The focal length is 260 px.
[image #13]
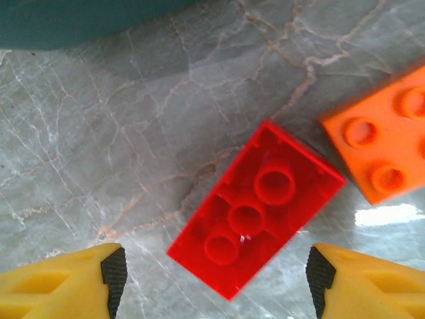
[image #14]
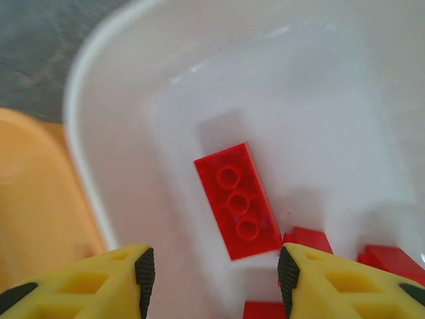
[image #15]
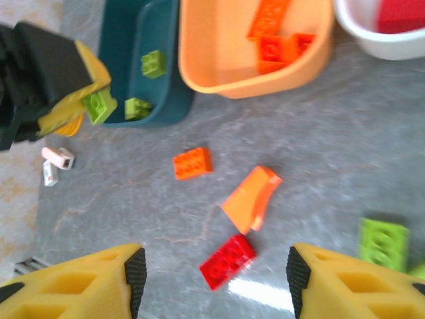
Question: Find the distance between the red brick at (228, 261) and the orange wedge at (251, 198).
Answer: About 79 millimetres, straight-line.

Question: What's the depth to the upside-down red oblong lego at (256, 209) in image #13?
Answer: 93 millimetres from the camera.

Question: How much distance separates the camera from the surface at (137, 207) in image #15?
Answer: Depth: 410 millimetres.

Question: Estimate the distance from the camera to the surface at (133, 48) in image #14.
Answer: Roughly 116 millimetres from the viewpoint.

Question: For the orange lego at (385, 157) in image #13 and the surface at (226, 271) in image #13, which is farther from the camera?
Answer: That's the surface at (226, 271) in image #13.

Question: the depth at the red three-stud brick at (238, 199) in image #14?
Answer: I'd say 153 millimetres.

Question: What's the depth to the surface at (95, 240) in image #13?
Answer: It's 138 millimetres away.

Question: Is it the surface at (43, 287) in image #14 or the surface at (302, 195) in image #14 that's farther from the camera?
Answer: Farther: the surface at (302, 195) in image #14

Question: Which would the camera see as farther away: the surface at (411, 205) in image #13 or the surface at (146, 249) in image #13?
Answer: The farther one is the surface at (146, 249) in image #13.

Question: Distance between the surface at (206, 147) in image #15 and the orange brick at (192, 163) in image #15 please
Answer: It's about 30 millimetres.

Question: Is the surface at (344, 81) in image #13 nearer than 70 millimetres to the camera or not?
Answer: No.

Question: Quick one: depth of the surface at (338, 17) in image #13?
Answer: I'd say 88 millimetres.

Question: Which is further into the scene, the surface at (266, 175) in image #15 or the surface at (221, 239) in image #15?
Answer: I'd go with the surface at (221, 239) in image #15.

